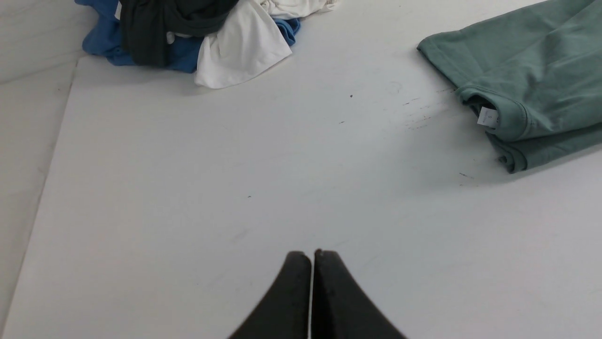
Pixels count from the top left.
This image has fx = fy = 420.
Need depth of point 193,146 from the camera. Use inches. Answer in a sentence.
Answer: In this image, the depth of point 193,146 is roughly 21.0 inches.
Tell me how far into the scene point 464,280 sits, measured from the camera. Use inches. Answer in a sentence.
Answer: From the lens, point 464,280 is about 13.8 inches away.
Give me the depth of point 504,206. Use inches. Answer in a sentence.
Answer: The distance between the camera and point 504,206 comes out to 15.1 inches.
